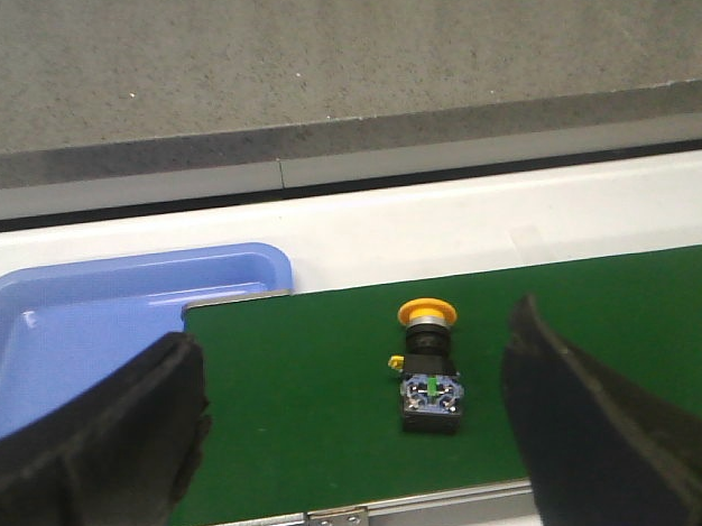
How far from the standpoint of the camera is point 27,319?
47.3 centimetres

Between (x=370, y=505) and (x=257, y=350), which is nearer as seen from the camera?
(x=370, y=505)

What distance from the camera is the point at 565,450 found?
8.9 centimetres

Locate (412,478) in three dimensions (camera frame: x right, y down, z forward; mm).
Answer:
(35, 122, 320)

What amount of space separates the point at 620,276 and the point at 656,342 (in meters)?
0.054

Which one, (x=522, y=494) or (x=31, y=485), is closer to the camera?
(x=31, y=485)

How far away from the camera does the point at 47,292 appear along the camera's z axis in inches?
18.54

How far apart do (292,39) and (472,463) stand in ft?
1.531

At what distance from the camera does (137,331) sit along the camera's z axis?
0.464 m

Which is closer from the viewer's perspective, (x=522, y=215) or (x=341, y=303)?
(x=341, y=303)

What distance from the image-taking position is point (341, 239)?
20.82 inches

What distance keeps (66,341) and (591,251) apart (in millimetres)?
462

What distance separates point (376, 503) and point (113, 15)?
0.605m

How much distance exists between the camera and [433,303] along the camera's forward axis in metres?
0.368

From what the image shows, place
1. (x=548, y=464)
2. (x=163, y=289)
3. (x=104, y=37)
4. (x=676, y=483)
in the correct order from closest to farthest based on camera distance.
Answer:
(x=676, y=483) → (x=548, y=464) → (x=163, y=289) → (x=104, y=37)

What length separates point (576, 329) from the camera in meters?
0.375

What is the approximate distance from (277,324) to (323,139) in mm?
201

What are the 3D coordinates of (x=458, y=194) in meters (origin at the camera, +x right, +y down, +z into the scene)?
(0.110, -0.070, 0.562)

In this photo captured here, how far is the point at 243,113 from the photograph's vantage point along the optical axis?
50.5 cm

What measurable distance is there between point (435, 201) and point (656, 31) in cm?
29.5

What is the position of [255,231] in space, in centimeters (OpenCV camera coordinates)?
(-9.4, -3.1, 53.8)

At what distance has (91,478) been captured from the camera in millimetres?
76

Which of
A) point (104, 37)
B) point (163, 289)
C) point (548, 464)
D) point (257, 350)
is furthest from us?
point (104, 37)
